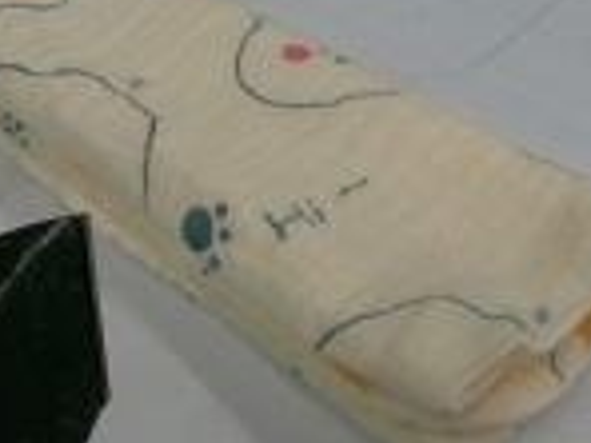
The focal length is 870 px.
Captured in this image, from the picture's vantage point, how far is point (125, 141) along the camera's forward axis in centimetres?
20.7

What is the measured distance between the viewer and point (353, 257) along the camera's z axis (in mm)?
174

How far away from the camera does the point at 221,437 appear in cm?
18.6

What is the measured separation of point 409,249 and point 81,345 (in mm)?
91

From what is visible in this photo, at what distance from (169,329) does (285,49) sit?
77mm

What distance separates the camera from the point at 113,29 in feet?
0.806

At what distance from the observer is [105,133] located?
21.2 centimetres

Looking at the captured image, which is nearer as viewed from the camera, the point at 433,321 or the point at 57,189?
the point at 433,321

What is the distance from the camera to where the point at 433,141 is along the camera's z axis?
0.638 feet

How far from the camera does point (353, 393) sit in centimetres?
17.4

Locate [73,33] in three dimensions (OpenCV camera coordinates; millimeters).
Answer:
(-61, -52, 247)

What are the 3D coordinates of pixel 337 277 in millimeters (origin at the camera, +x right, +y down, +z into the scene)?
(8, 11, 170)

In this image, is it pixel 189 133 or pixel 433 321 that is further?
pixel 189 133

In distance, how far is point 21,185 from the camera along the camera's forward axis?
0.250m

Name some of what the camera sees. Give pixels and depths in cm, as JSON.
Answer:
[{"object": "cloth", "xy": [245, 149], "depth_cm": 20.3}]

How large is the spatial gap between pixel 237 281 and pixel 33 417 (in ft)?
0.326

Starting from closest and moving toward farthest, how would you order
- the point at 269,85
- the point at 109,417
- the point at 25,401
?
the point at 25,401
the point at 109,417
the point at 269,85

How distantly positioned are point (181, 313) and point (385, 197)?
58 millimetres
